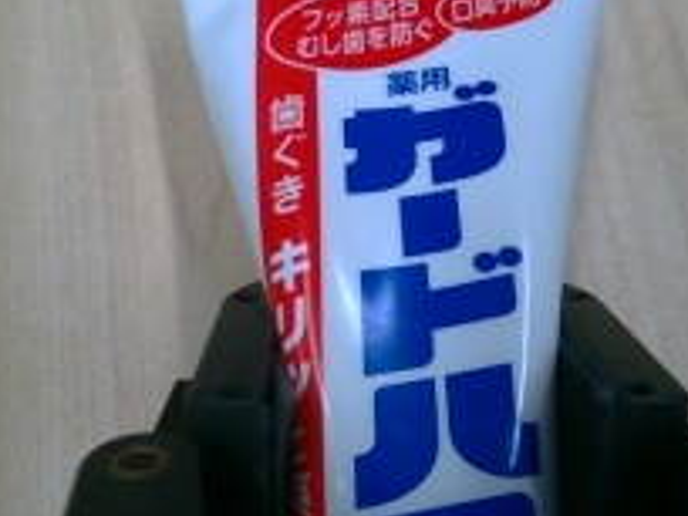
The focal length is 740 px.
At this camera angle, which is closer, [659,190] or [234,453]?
[234,453]

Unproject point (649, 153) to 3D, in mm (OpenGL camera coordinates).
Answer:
(50, 17, -121)

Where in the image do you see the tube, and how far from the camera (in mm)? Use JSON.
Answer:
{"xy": [426, 133], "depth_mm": 78}

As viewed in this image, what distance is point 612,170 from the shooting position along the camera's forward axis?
4.73 inches

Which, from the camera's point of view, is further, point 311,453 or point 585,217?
point 585,217

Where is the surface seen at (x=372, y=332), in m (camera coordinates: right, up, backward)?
(0.003, -0.008, -0.077)

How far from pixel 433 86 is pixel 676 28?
6.9cm

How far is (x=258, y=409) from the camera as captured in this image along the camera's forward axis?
7.0 centimetres

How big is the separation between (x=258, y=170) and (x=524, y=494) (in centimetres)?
4.5

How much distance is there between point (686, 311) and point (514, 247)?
0.180 ft

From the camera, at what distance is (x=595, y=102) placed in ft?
0.400

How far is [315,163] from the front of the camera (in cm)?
7.8

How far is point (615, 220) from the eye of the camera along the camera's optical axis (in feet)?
0.390

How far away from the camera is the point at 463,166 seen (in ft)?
0.255

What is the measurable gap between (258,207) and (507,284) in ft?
0.092

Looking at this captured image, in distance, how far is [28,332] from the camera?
4.40 inches

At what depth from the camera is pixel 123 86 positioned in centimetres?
11.8
